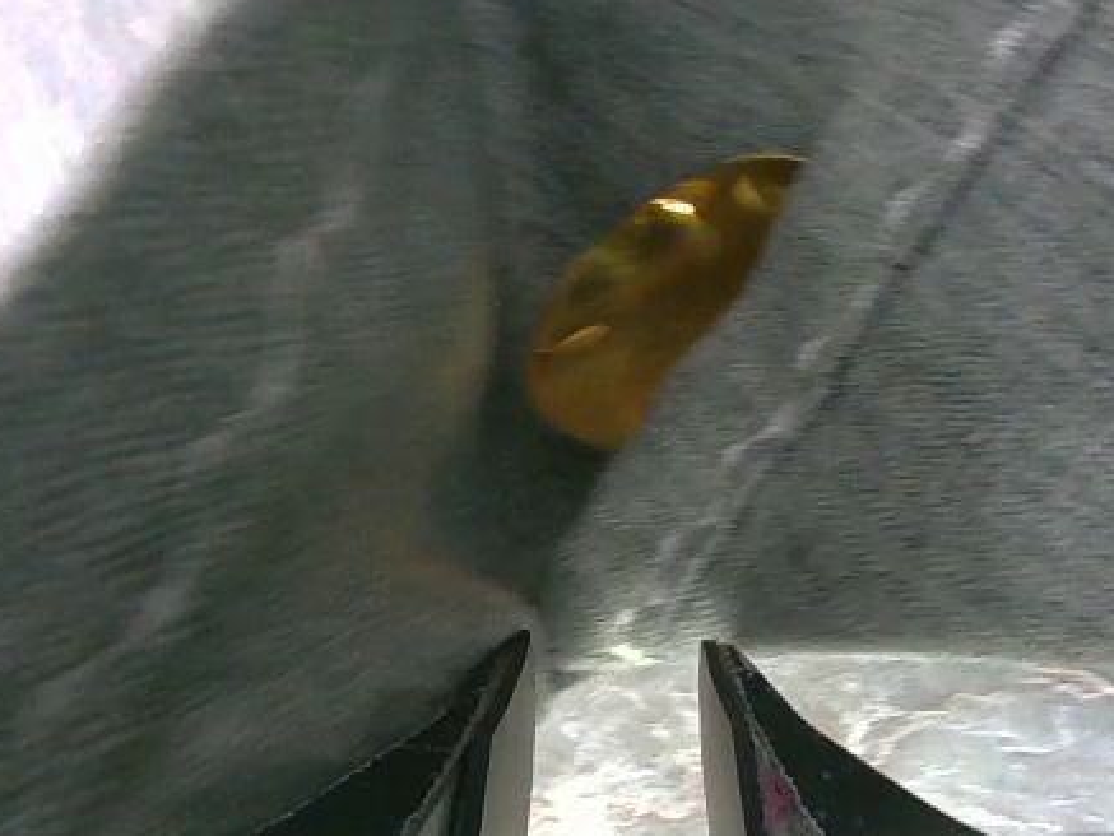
Input: What length does the gold spoon have? Use a full sentence.
Output: Judging from the image, the gold spoon is about 54 mm long.
Input: Does the gold spoon measure less than 40 mm from side to side? Return a boolean.
Output: True
Input: Tell me the distance from the viewpoint to the gold spoon. Use a full sentence.
Output: From the lens, the gold spoon is about 158 mm away.
